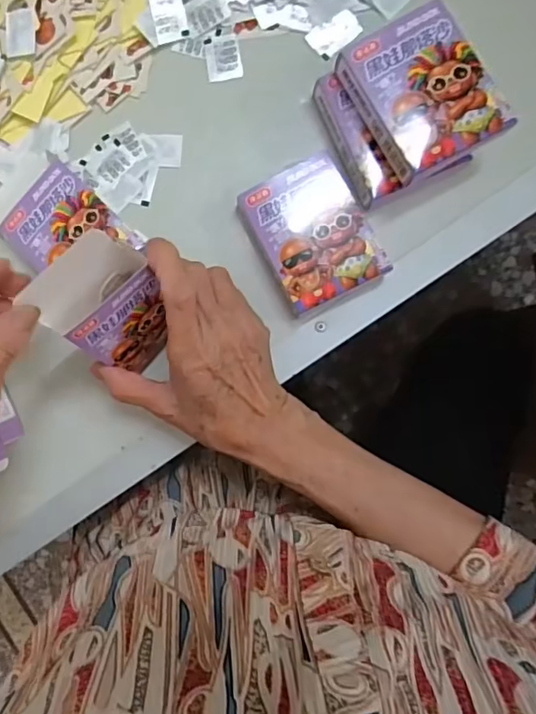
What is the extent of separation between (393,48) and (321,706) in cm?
35.5

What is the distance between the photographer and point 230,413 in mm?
330

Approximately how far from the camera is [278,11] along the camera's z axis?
15.49 inches

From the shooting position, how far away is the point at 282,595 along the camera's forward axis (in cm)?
29.0

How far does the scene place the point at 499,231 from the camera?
39.9cm

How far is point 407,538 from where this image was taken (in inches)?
13.83

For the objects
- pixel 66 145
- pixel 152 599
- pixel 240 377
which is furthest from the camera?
pixel 66 145

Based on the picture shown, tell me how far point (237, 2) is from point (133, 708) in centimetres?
43.6

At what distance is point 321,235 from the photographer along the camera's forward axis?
14.56 inches

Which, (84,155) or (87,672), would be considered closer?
(87,672)

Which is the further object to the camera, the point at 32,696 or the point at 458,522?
the point at 458,522

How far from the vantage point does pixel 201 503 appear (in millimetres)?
405

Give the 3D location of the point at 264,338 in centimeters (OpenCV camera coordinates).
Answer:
(-0.8, -1.2, 34.5)

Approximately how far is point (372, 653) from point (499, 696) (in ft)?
0.176

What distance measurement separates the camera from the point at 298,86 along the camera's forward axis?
0.397 meters

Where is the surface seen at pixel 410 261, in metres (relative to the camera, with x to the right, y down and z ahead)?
(0.087, -0.065, 0.396)

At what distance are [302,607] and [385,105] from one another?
0.292 m

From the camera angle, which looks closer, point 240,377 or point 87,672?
point 87,672

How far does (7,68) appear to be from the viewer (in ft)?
1.172

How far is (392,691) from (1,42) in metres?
0.456

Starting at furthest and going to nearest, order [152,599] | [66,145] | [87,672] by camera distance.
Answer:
1. [66,145]
2. [152,599]
3. [87,672]

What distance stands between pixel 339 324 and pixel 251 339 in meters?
0.081

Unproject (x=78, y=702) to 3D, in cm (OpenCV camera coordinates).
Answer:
(-8.2, 14.6, 21.5)
